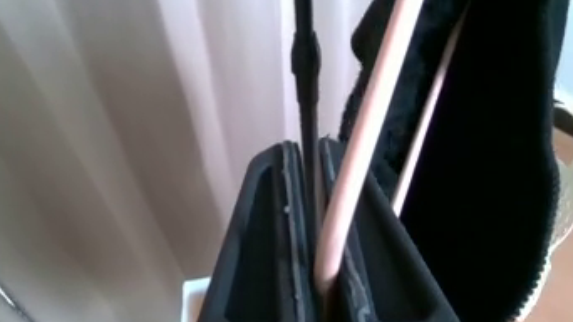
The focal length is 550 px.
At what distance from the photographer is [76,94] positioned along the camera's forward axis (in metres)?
0.716

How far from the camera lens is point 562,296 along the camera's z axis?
4.013ft

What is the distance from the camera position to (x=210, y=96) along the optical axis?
0.911 m

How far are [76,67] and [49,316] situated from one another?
462mm

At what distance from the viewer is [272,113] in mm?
1060

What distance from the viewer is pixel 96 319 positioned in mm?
1030

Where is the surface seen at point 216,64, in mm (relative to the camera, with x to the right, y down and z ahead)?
(-114, -154, 877)

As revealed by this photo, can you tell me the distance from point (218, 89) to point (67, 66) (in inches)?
11.13

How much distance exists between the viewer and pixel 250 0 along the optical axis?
2.782 feet

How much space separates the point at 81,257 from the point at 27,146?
10.71 inches

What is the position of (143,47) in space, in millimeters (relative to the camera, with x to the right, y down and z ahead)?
(-200, -156, 752)

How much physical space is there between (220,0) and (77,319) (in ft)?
2.056

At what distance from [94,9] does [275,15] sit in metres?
0.330

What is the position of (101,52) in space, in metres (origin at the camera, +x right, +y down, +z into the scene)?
(-0.244, -0.142, 0.708)

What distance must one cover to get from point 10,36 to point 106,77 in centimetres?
15.0

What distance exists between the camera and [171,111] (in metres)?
0.862

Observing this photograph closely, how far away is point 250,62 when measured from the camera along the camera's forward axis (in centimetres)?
93.2

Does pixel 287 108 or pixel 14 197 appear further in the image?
pixel 287 108

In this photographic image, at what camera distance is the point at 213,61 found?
86.5 centimetres

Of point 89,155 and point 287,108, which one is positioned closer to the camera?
point 89,155
